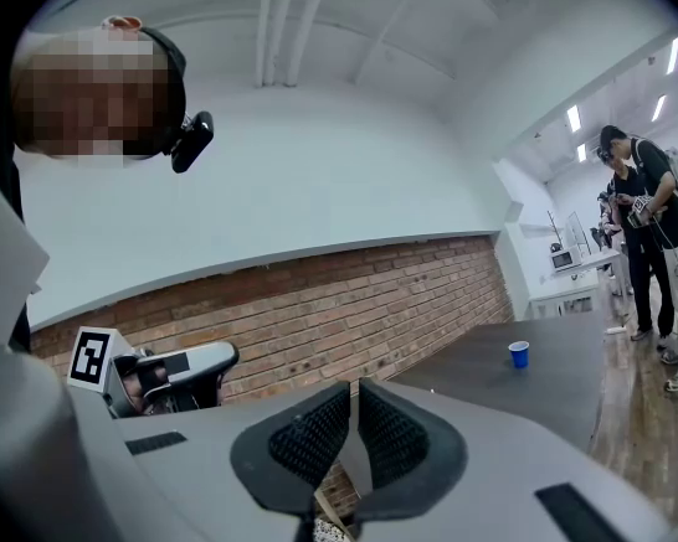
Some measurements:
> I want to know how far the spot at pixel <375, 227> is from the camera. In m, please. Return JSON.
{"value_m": 0.95}
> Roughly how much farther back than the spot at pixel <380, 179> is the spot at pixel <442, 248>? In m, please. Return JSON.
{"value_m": 0.19}
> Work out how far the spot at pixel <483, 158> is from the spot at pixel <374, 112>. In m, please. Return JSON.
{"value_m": 1.18}
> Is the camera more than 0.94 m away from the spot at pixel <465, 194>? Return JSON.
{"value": true}
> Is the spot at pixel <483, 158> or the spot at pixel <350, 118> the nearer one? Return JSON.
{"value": "spot at pixel <350, 118>"}
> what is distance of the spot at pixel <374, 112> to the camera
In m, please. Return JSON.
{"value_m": 1.36}
